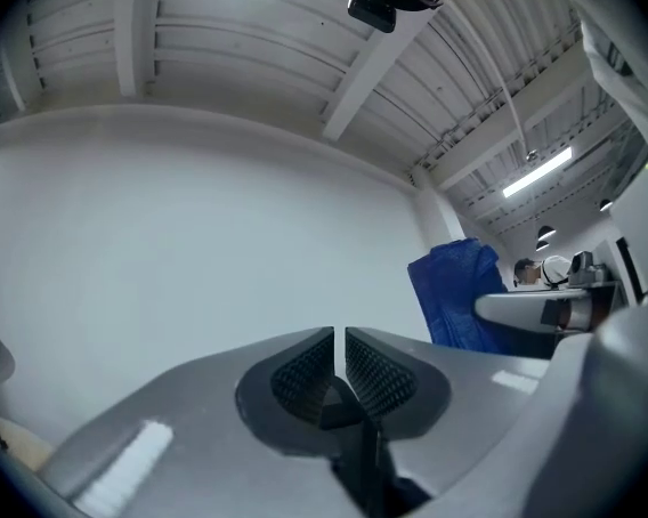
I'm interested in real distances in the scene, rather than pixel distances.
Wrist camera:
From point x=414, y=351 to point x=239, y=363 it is 7.9cm.
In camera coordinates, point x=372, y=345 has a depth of 8.5cm.
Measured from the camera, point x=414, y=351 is 7.1cm away.
